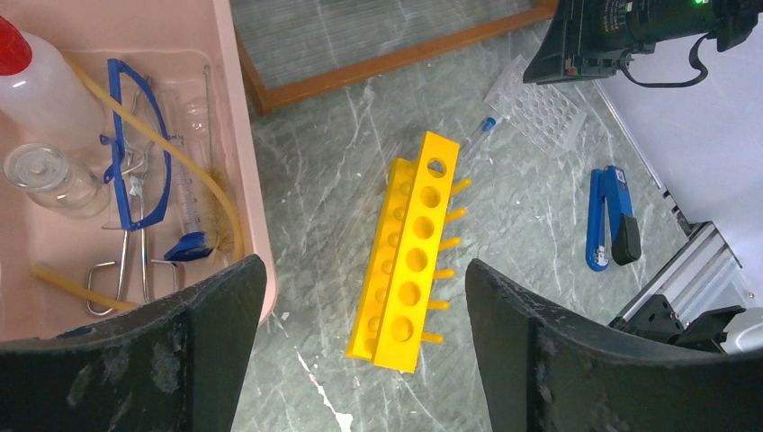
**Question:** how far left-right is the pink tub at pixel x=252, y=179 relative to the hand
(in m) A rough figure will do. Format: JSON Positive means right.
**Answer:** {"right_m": -0.09}

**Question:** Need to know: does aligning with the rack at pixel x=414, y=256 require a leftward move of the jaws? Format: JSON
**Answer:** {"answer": false}

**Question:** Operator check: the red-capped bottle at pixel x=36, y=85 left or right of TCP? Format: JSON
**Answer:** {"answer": "left"}

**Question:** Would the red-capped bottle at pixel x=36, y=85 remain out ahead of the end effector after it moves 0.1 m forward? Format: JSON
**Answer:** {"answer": true}

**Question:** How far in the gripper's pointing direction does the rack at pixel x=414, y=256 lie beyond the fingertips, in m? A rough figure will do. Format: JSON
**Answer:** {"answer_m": 0.12}

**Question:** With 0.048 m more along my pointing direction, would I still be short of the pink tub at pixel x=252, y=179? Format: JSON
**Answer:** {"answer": true}

